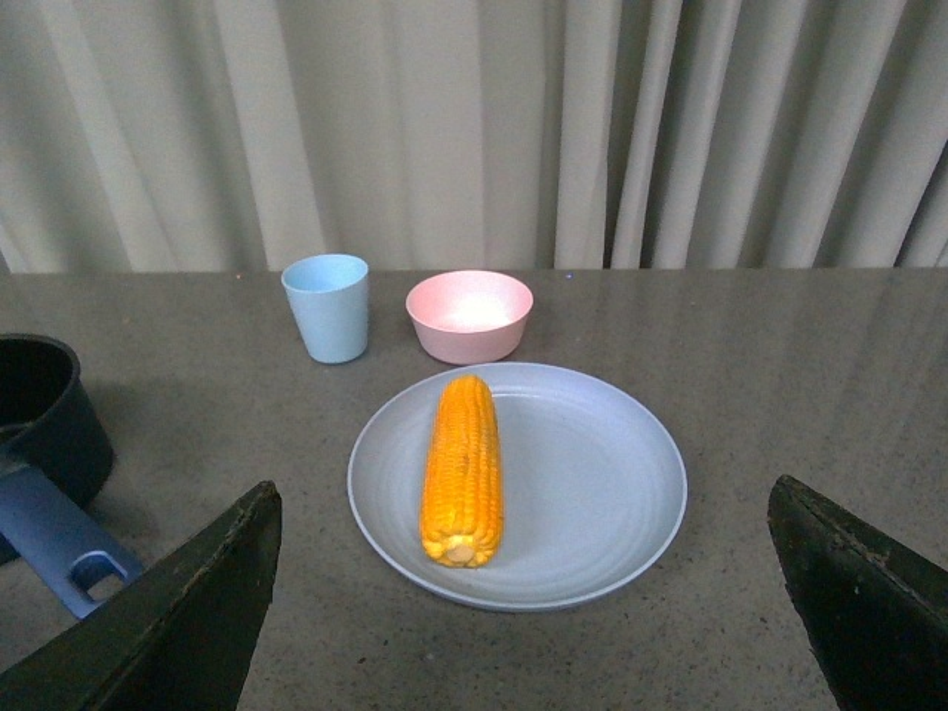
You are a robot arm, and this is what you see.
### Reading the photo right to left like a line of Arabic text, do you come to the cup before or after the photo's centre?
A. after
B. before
A. after

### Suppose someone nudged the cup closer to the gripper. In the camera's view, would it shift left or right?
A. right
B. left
A. right

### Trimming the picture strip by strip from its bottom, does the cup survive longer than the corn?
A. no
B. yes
B. yes

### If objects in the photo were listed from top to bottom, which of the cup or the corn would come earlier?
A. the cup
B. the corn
A. the cup

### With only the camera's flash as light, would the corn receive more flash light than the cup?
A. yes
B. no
A. yes

